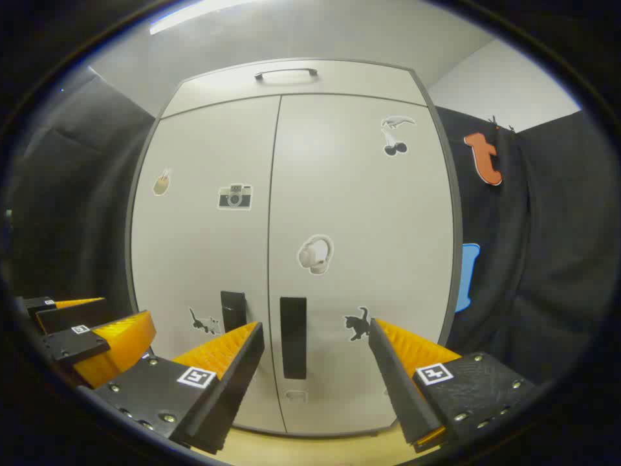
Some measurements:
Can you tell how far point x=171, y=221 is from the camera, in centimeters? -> Around 26.7 cm.
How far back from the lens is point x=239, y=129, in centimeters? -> Its depth is about 27.6 cm.
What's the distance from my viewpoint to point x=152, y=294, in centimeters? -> Maybe 26.1 cm.
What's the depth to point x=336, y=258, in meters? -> 0.246 m from the camera.
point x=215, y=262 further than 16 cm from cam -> yep
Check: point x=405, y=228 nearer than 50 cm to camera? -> yep
